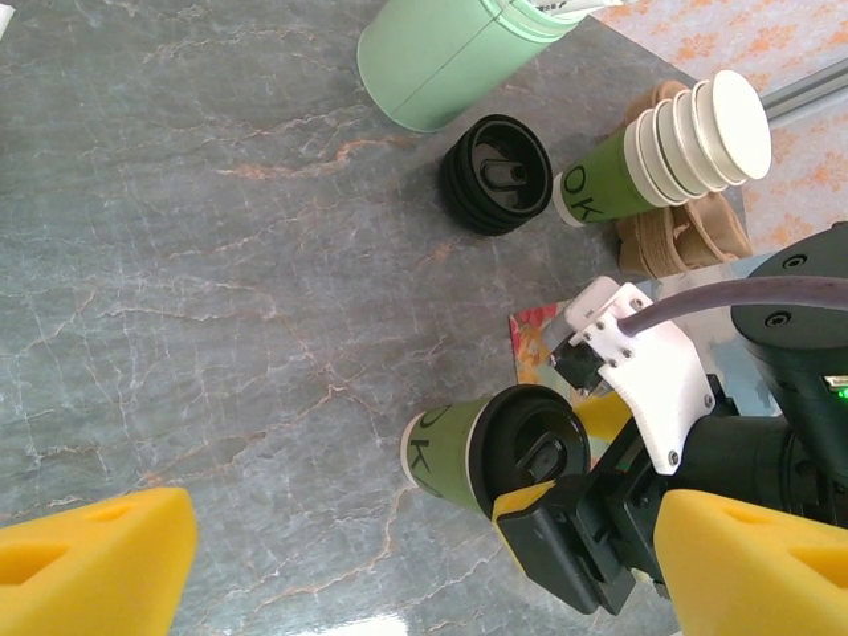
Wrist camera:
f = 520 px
Give me the range from the camera to the green cup near (475,451). I need it in inches. -> 11.8 inches or so.
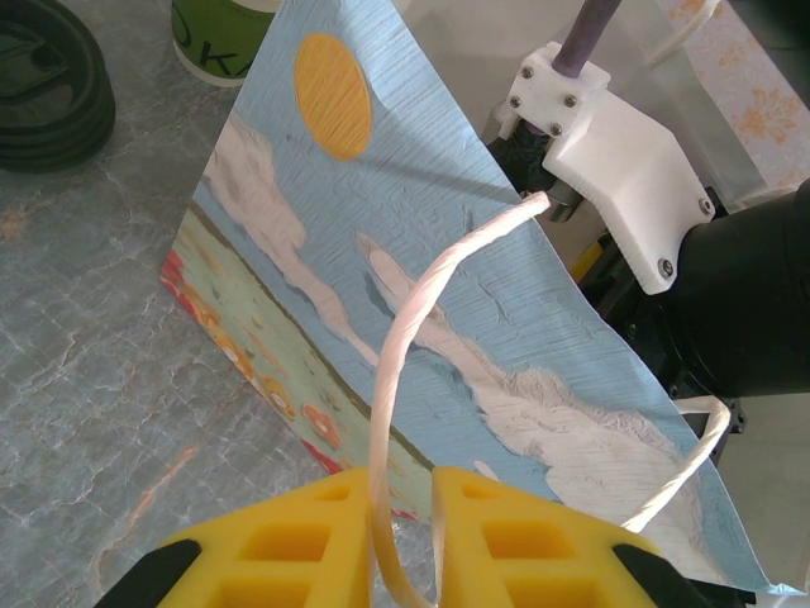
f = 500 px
Give me the range from the camera to the green cup near (218,34). I need it in inches. -> 12.5 inches or so.
